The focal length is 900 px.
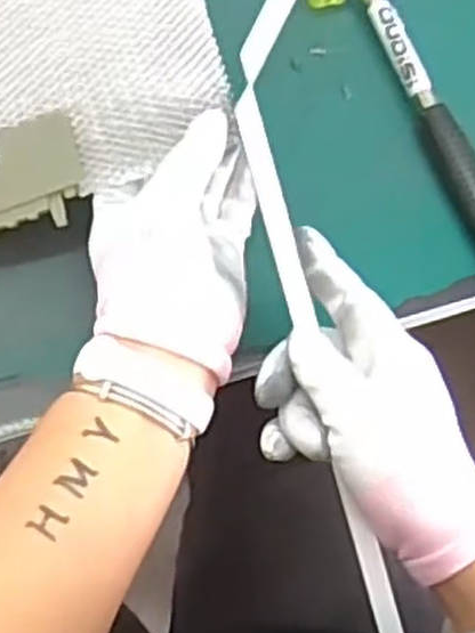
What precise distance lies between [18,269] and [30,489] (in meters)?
0.14

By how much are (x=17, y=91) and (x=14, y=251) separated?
0.277 ft

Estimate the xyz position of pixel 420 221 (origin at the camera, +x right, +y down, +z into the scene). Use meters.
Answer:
(0.103, -0.051, 0.532)

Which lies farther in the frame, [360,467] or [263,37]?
[263,37]

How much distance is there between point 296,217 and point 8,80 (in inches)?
7.02

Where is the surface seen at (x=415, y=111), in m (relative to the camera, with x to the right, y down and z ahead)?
(0.100, -0.113, 0.541)

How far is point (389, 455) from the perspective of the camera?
0.41 m

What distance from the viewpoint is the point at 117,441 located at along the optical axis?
1.298 ft

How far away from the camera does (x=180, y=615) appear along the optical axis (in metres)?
0.65

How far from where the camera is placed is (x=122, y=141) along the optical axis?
1.562ft

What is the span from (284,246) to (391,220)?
0.347ft

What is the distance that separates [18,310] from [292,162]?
0.19 metres

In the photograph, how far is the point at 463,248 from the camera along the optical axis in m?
0.52

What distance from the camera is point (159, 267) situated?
0.44 metres

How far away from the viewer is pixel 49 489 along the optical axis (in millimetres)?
383

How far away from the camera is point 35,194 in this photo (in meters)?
0.47

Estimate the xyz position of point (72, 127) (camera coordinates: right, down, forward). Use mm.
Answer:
(-85, -95, 481)

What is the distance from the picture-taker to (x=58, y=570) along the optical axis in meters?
0.37

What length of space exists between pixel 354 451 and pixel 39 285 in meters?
0.19
